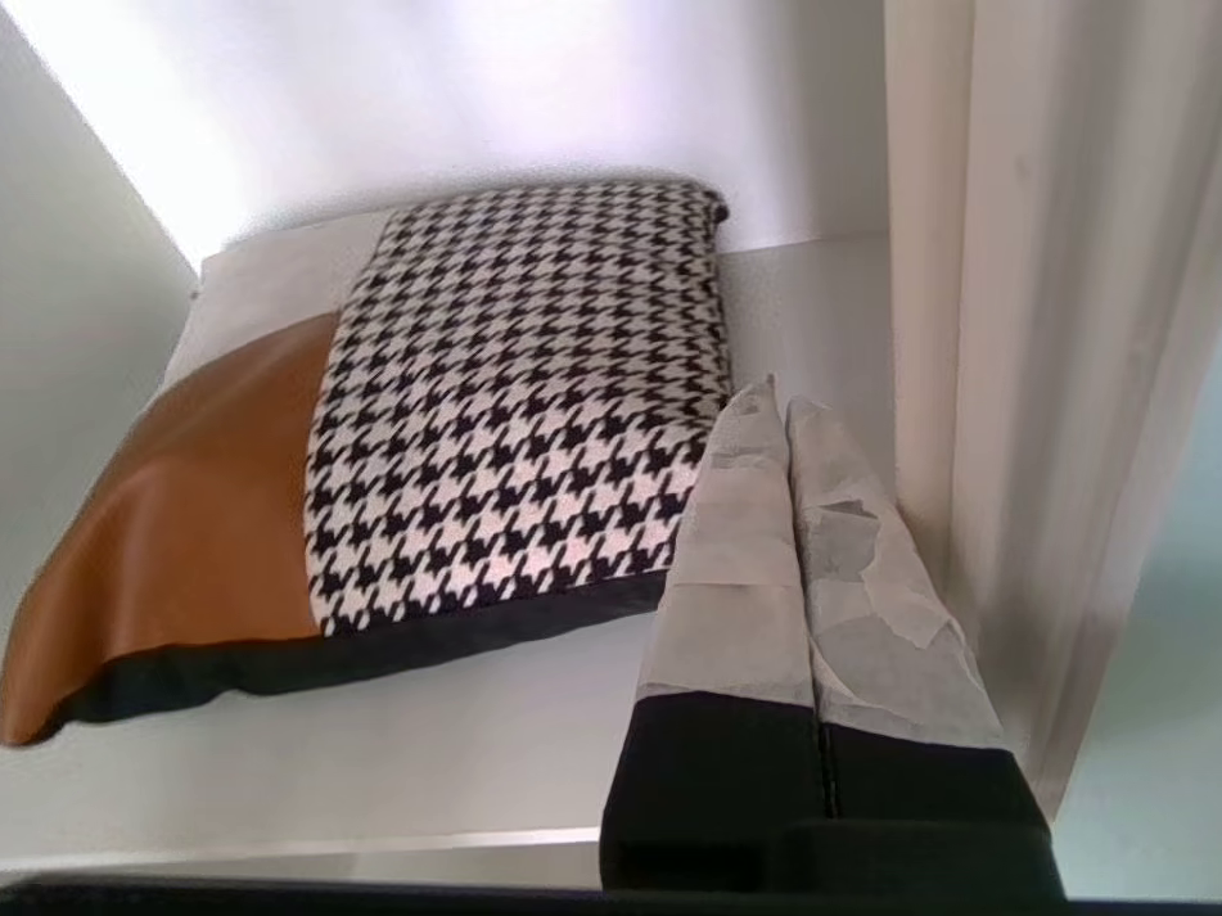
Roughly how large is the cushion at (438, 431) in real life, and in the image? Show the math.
Actual size ≈ 34.6 cm
Edges: (86, 500), (727, 375)
Apparent size = √((727 - 86)² + (500 - 375)²) = 653 px
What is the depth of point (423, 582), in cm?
38.8
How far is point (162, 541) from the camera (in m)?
0.418
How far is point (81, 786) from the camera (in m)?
0.472
